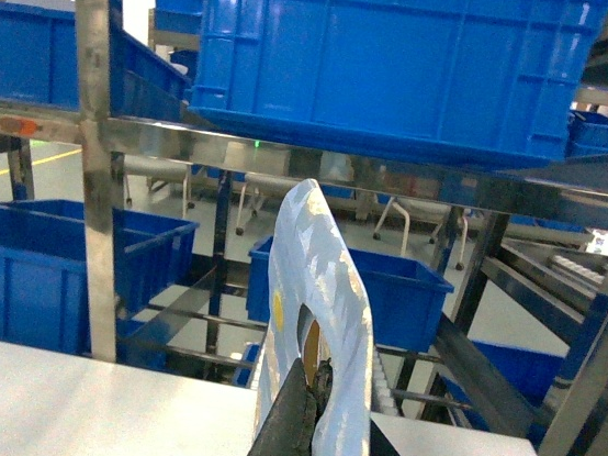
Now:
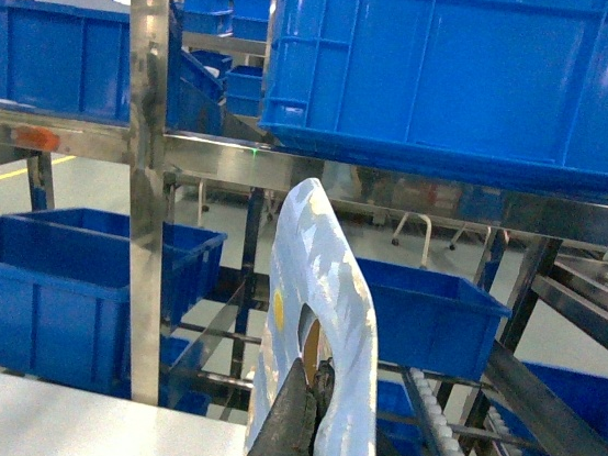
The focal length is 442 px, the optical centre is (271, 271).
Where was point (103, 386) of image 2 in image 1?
[70, 351]
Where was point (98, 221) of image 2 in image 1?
[76, 211]
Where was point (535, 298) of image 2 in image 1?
[484, 279]
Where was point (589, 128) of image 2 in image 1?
[460, 108]
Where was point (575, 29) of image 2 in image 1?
[442, 26]
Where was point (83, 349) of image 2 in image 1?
[51, 317]
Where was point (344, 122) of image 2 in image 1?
[257, 105]
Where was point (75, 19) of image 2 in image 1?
[43, 19]
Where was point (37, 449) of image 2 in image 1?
[5, 397]
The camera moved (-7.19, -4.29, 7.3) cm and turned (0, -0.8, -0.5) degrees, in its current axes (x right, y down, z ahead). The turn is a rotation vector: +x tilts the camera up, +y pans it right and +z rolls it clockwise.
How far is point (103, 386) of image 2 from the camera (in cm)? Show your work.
Same point in image 1: (70, 351)
Lens distortion: small
With the camera's turn undone = (70, 351) rotated by (0, 0.8, 0.5) degrees = (77, 349)
Parallax in y = 349 - 386 = -37 px
Pixels from centre = 349 - 271 = 78 px
Depth = (focal length · move down - pixels from centre · move ahead) / parallax = (442 · (-4.29) - 78 · 7.3) / (-37) = (-1896.18 - 569.4) / (-37) = -2465.58 / (-37) = 66.6 cm
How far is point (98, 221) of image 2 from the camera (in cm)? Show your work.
Same point in image 1: (76, 211)
Lens distortion: small
With the camera's turn undone = (76, 211) rotated by (0, 0.8, 0.5) degrees = (84, 210)
Parallax in x = 84 - 98 = -14 px
Pixels from centre = 84 - 271 = -187 px
Depth = (focal length · move right - pixels from centre · move ahead) / parallax = (442 · (-7.19) - (-187) · 7.3) / (-14) = (-3177.98 - (-1365.1)) / (-14) = -1812.88 / (-14) = 129.5 cm
